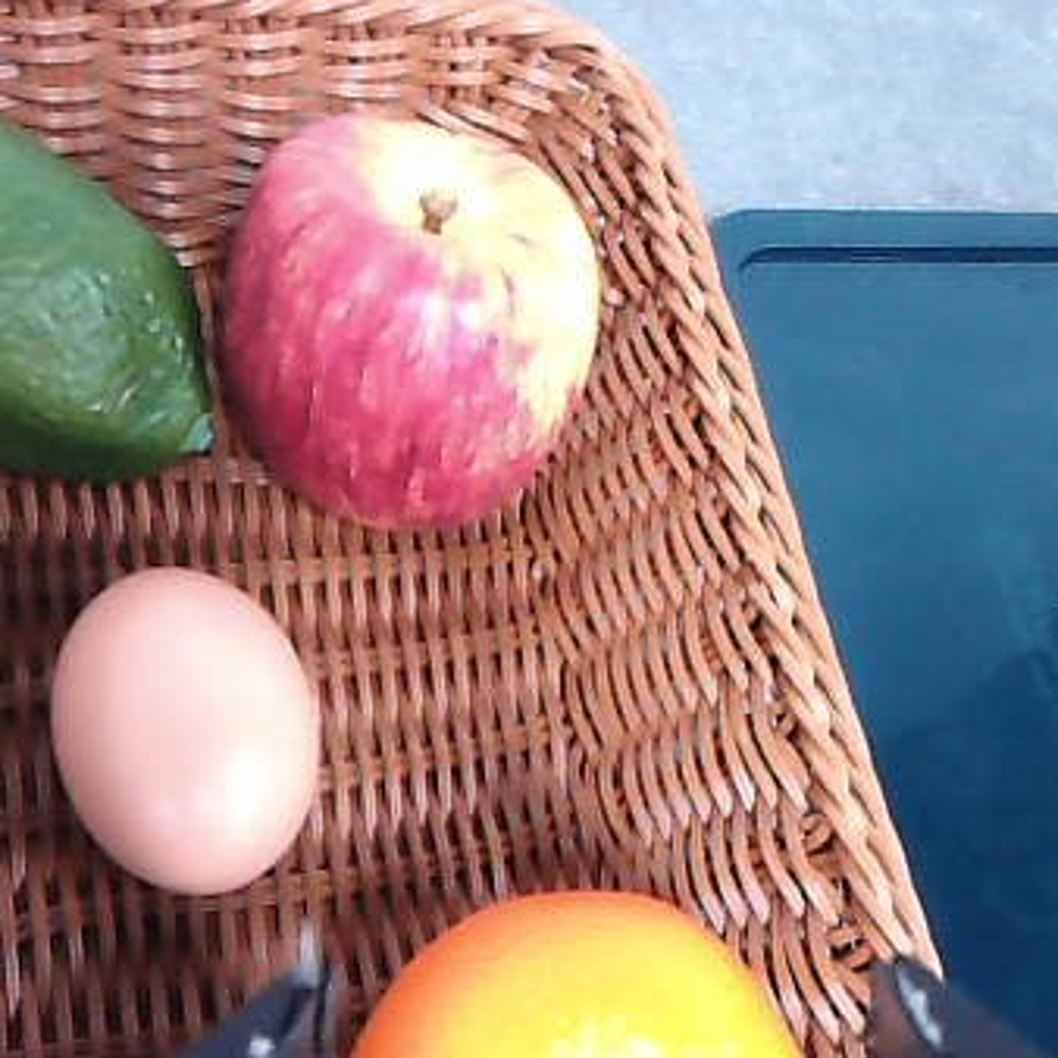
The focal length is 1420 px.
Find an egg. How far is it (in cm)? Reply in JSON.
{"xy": [183, 693], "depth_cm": 23.9}
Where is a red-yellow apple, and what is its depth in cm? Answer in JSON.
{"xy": [411, 270], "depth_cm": 24.7}
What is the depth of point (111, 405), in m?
0.257
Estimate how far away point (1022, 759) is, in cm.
35.0
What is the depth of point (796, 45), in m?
0.426
